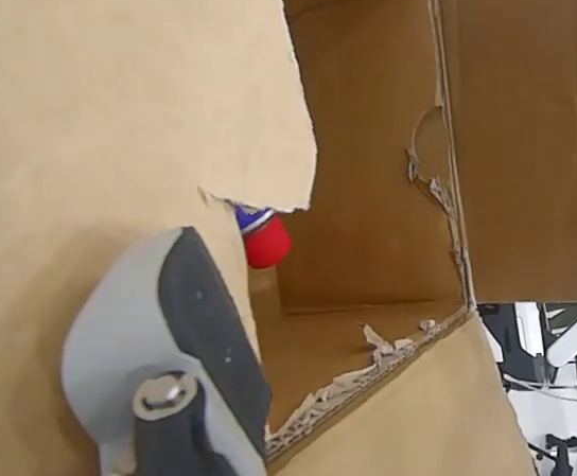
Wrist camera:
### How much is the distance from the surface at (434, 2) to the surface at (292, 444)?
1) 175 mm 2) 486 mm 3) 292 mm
3)

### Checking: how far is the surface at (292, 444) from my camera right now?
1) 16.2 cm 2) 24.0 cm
1)

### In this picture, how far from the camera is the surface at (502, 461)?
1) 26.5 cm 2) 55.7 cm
1)

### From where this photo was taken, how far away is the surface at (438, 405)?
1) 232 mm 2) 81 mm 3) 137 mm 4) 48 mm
1)

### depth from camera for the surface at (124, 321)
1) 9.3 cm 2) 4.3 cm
1)

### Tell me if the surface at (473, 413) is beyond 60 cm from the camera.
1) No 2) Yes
1)

